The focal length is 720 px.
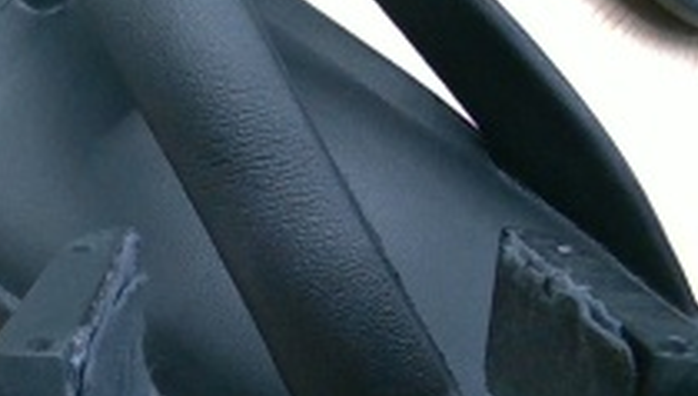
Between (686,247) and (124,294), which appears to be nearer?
(124,294)

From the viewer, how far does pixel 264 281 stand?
114 mm

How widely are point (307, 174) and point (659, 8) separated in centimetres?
21.2

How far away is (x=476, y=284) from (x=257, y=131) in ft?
0.231

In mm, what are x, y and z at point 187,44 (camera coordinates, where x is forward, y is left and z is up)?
(115, 26, 24)

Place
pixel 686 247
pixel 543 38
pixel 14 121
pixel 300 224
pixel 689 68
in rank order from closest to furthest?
pixel 300 224, pixel 14 121, pixel 686 247, pixel 543 38, pixel 689 68

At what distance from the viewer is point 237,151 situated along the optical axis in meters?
0.114

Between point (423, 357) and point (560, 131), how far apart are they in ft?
0.253

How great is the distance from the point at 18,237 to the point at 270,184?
0.053m

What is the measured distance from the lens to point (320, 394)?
0.116 metres

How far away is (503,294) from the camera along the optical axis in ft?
0.346

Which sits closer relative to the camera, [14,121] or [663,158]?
[14,121]

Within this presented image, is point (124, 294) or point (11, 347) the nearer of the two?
point (11, 347)

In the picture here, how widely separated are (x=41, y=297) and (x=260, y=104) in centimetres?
5.0

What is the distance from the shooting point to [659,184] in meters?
0.234

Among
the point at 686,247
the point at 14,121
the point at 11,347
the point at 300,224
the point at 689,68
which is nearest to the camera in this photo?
the point at 11,347

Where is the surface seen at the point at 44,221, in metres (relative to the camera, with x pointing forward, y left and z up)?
(0.130, 0.058, -0.004)

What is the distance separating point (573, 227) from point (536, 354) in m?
0.086

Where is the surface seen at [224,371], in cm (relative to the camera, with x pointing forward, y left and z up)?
(12.4, 2.2, -3.1)

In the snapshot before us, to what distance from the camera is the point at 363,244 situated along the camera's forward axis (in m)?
0.115

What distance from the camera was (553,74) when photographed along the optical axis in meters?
0.168

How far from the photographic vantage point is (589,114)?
0.170m

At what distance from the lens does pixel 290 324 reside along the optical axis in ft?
0.374
